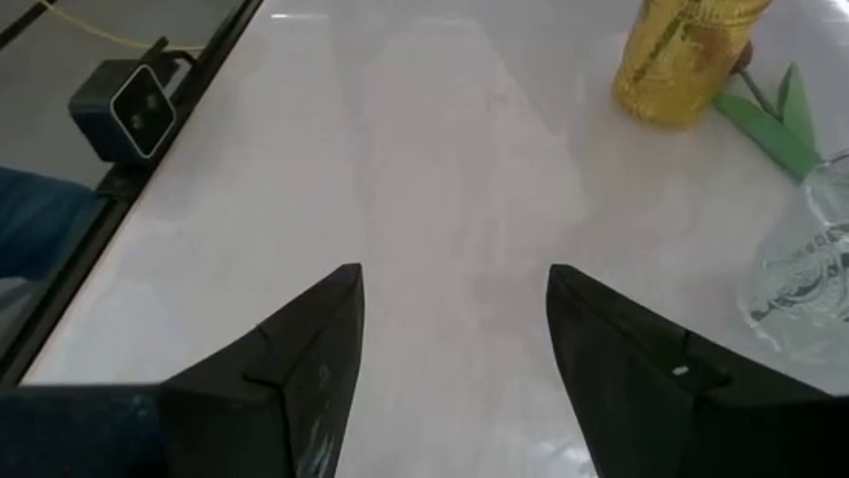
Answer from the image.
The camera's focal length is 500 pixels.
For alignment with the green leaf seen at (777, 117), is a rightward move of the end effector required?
Yep.
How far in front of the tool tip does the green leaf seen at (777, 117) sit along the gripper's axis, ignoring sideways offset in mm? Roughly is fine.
216 mm.
